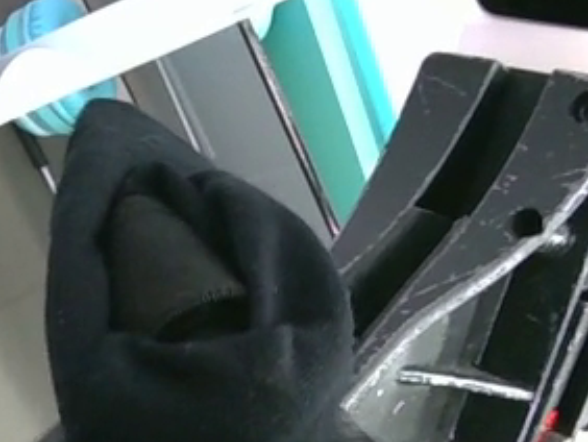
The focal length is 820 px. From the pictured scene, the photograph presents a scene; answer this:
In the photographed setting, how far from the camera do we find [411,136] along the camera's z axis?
216mm

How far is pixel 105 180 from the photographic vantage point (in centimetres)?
14.0

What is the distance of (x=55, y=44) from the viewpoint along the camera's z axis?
1.194 ft

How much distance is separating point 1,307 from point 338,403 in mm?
387

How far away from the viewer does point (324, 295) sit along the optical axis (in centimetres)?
12.4

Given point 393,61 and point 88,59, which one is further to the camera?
point 393,61

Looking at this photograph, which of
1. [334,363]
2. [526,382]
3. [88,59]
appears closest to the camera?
[334,363]

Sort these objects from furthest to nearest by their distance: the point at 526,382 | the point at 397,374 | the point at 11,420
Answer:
the point at 11,420 → the point at 526,382 → the point at 397,374

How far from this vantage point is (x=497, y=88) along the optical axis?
21.7 cm

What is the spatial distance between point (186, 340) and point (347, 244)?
8.4 cm

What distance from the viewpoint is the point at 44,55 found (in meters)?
0.362

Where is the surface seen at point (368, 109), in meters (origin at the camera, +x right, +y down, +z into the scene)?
(0.043, -0.066, 0.512)

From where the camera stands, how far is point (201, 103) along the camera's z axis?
49.8 cm

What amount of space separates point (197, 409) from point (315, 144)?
0.421 meters

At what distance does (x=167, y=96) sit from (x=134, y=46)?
0.170 meters

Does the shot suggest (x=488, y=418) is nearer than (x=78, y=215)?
No

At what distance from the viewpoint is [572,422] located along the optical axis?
211 mm

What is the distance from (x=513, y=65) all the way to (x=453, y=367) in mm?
91

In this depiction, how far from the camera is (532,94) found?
21.3cm

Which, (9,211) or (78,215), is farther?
(9,211)

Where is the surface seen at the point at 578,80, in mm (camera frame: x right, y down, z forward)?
(66, -32, 204)

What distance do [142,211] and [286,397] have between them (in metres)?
0.043

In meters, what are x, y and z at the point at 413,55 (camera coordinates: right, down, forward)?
(0.104, -0.145, 0.763)
